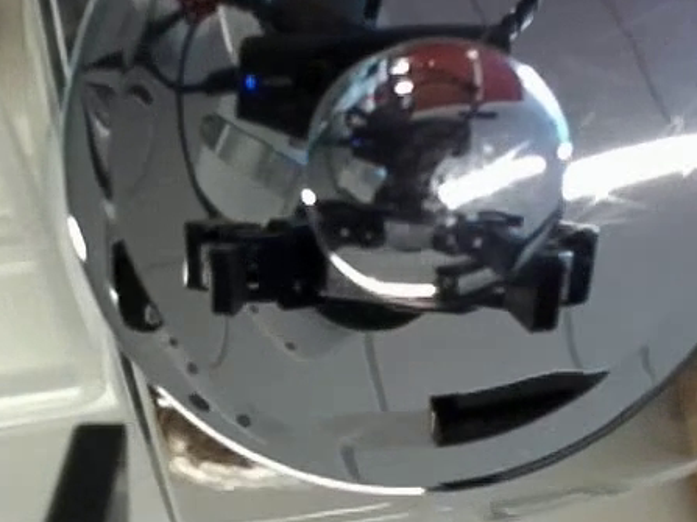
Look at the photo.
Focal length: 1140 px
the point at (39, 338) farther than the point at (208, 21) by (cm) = 19.2
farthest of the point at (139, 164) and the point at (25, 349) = point at (25, 349)
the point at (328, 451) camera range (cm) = 22.0
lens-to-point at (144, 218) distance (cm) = 21.6
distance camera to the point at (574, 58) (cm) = 20.5
